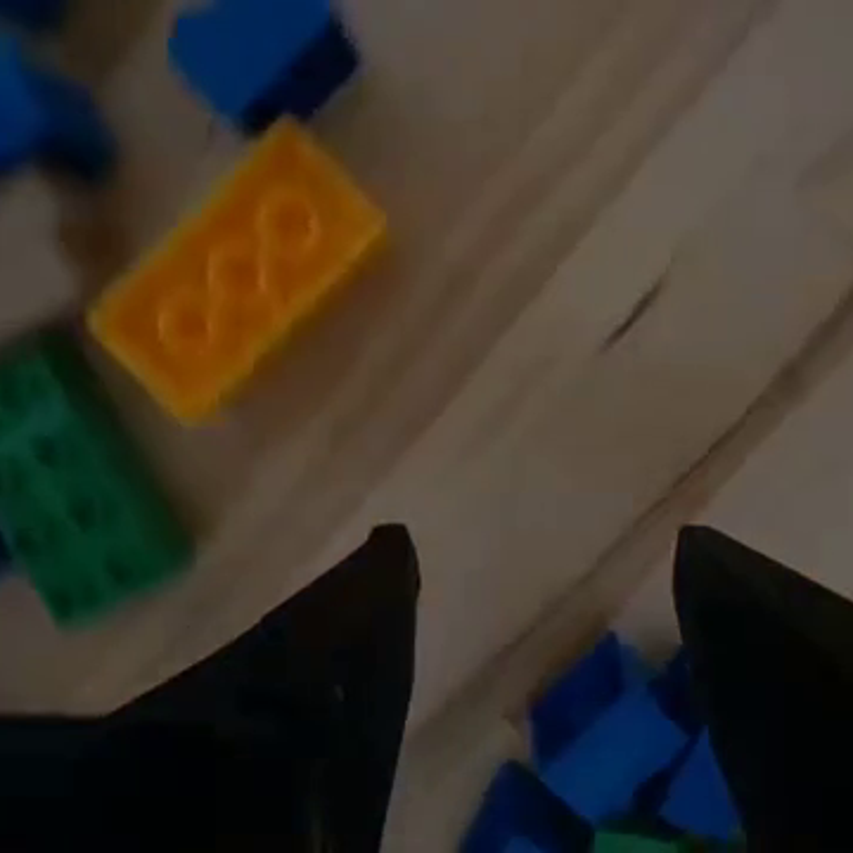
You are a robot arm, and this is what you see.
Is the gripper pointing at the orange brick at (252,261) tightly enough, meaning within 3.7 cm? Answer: No.
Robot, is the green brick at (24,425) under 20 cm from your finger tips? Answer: Yes.
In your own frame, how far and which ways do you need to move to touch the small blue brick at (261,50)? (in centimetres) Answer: left 5.5; up 7.5; forward 7.3
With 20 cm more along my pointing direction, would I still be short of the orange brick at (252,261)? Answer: No.
